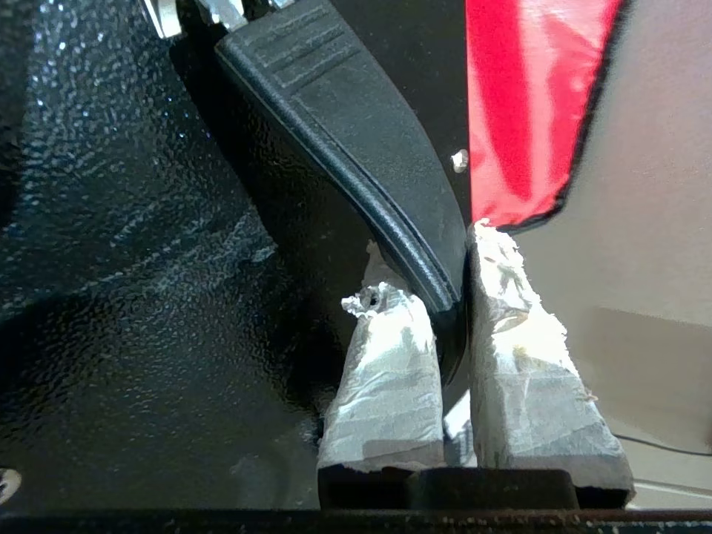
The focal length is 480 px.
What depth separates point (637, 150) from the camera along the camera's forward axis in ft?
0.985

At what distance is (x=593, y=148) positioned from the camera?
318 millimetres

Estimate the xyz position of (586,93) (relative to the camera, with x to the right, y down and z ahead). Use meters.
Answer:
(0.147, -0.112, 0.293)

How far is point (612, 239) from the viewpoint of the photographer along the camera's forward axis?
0.355 m

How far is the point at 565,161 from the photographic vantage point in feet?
1.094

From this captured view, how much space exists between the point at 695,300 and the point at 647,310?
0.039m

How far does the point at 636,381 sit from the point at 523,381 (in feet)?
1.446

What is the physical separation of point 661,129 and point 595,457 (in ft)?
0.942

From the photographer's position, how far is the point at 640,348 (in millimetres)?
409

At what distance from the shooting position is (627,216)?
1.098 feet

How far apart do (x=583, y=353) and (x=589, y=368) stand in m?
0.021

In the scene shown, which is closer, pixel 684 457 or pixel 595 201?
pixel 595 201

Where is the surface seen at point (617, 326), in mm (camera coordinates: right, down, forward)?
(236, 54, 411)

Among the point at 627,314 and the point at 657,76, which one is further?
the point at 627,314

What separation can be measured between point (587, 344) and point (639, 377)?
0.188 feet

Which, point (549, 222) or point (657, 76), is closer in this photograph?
point (657, 76)

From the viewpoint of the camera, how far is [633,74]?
10.73 inches

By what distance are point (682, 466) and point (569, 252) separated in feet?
0.968

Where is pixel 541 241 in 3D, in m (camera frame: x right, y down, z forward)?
(0.160, -0.022, 0.400)

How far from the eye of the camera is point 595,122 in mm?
305

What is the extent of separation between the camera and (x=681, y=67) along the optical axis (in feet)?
0.835
